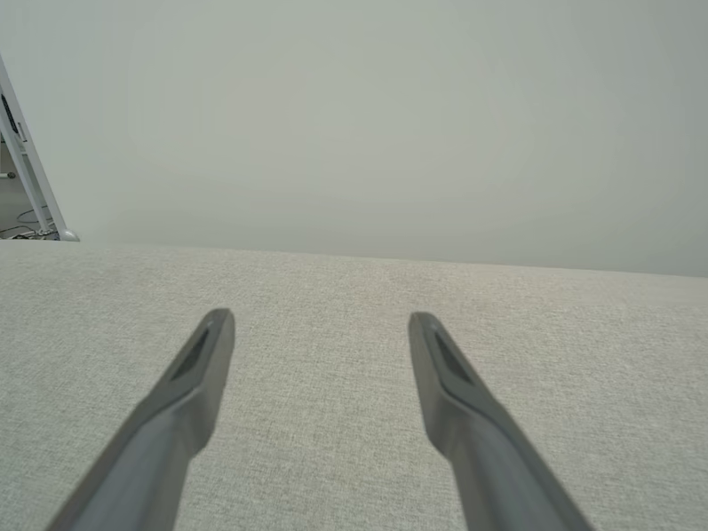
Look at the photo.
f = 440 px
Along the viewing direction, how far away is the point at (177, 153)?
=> ~67.8 centimetres
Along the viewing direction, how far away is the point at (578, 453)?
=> ~24.5 centimetres
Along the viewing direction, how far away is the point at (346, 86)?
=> ~57.3 centimetres
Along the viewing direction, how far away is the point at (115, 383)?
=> ~28.0 centimetres
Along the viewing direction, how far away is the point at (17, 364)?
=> ~29.6 centimetres
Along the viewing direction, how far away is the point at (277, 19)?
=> ~55.0 centimetres
